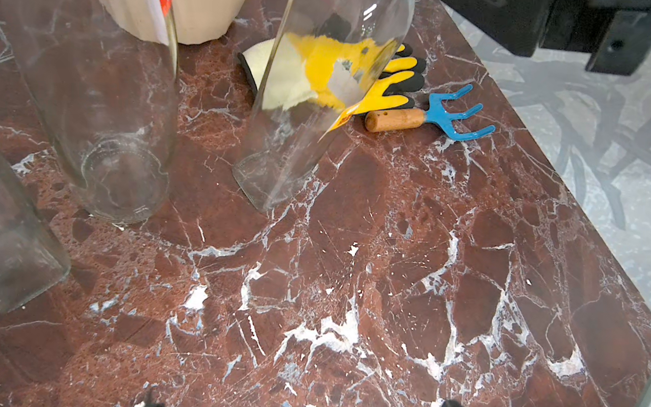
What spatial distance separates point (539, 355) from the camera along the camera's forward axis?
15.73 inches

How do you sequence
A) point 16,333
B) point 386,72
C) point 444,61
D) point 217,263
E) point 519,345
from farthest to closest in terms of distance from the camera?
1. point 444,61
2. point 386,72
3. point 519,345
4. point 217,263
5. point 16,333

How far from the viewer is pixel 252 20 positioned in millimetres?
422

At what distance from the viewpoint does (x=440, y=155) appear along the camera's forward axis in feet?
1.536

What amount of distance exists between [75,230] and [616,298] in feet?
2.146

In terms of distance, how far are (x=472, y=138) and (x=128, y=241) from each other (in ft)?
1.474

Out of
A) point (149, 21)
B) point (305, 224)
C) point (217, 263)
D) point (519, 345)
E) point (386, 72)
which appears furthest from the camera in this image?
point (386, 72)

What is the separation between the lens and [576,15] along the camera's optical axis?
13.0 cm

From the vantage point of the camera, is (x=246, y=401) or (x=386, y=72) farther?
(x=386, y=72)

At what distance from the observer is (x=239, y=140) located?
345 millimetres

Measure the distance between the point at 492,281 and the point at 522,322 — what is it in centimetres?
5.3

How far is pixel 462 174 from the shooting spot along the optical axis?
1.548 ft

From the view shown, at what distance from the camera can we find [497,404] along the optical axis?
0.349 m

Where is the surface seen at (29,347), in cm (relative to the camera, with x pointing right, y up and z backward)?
(-19.6, -8.9, -20.9)

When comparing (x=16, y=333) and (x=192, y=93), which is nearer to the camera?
(x=16, y=333)

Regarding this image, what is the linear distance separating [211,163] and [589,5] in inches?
11.00

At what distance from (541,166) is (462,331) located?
0.323 meters

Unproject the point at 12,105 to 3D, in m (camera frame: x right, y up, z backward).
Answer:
(-0.255, 0.074, -0.265)

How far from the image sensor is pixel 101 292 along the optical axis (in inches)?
9.43

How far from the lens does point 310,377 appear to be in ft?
0.920

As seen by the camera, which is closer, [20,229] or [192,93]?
[20,229]

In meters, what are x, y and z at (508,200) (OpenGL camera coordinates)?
(0.246, 0.002, -0.491)

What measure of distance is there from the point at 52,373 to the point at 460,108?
1.781ft
